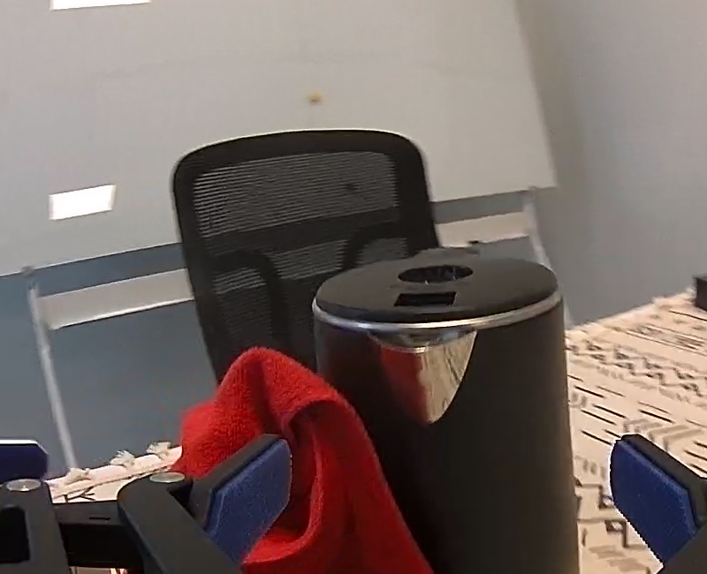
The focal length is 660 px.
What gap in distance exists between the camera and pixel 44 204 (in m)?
1.57

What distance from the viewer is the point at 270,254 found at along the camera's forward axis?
97.9cm

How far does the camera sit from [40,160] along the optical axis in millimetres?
1569

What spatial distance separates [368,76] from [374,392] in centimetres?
185.9

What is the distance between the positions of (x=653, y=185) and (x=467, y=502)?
6.817 ft

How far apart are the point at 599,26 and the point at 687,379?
76.01 inches

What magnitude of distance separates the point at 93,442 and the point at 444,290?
175.4 cm

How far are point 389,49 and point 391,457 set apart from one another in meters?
1.94

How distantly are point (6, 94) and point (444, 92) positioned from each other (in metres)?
1.34

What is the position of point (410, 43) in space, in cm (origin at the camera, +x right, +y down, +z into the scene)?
(16.6, -78.5, 202.6)

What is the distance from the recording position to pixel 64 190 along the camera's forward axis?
159.6cm

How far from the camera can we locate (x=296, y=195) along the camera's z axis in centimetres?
101.2

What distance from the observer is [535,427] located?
0.774ft

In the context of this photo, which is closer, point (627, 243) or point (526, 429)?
point (526, 429)

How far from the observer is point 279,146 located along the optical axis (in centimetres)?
99.5

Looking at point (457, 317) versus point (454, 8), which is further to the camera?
point (454, 8)

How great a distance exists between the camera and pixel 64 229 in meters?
1.59

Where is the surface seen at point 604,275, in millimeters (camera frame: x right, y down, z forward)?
(906, -43, 2281)

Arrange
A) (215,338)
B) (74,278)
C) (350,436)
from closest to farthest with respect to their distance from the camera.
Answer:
1. (350,436)
2. (215,338)
3. (74,278)

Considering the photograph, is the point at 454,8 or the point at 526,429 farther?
the point at 454,8

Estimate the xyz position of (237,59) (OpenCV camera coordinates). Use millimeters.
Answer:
(-347, -644, 1796)

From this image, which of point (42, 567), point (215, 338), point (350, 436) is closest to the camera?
point (42, 567)

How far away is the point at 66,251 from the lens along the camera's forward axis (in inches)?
62.91
